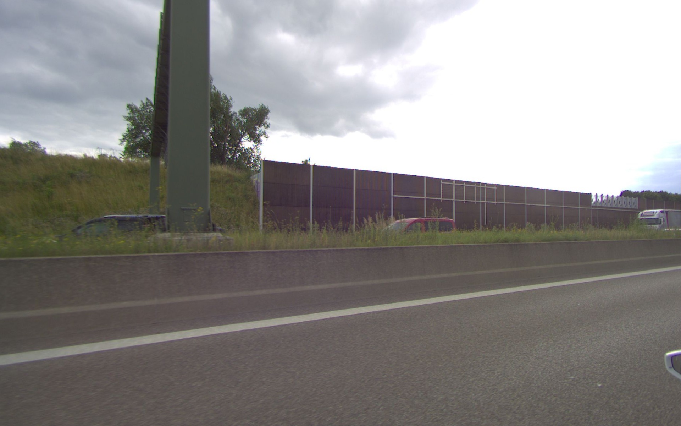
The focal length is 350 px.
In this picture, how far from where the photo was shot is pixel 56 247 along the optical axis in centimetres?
468

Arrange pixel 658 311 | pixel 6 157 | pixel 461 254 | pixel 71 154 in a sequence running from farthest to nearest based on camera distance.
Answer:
pixel 71 154 → pixel 6 157 → pixel 461 254 → pixel 658 311

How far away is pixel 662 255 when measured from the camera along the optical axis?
44.2ft

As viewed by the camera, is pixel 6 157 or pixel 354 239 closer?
pixel 354 239

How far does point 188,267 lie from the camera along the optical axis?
506 cm

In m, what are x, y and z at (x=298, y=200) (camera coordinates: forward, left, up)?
(33.79, 4.28, 1.41)

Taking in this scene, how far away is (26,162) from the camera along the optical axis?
104 feet

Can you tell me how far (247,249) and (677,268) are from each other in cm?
1315

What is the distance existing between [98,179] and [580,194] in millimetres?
69384

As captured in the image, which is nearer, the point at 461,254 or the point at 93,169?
the point at 461,254

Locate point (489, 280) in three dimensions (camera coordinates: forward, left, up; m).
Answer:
(8.19, -3.43, -1.46)

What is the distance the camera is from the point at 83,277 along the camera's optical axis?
447 cm

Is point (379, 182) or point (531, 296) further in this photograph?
point (379, 182)

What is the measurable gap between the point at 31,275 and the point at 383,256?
5269 mm

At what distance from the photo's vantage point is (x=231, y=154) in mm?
75073

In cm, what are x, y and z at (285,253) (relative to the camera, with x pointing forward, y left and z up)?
(587, 97, -61)

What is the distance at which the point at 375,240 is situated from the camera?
7212 millimetres

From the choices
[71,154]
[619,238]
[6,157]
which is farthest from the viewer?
[71,154]

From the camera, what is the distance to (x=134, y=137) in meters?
67.9

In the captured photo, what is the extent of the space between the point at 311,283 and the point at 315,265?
1.00 feet

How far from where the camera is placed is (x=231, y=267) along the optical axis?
5.40m

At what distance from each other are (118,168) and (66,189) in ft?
18.3

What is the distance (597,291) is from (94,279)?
895 cm
